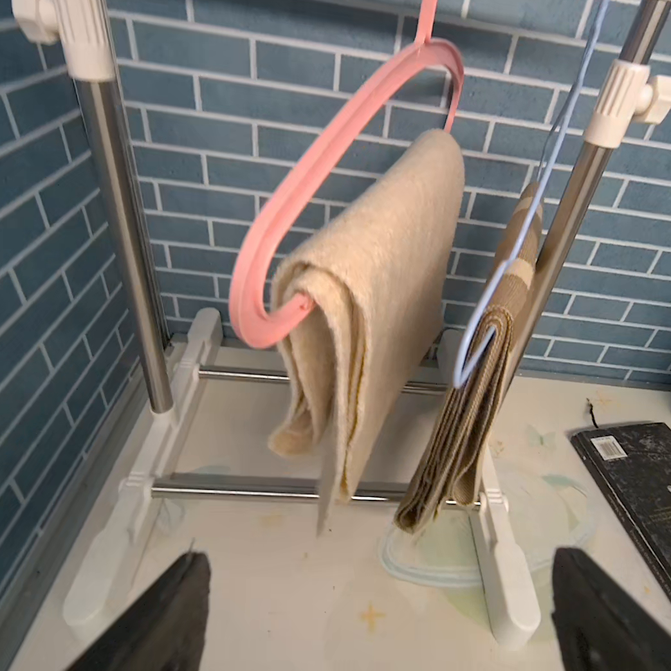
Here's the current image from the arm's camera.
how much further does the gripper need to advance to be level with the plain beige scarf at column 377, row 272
0.179 m
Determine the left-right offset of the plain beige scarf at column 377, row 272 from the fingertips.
0.002 m left
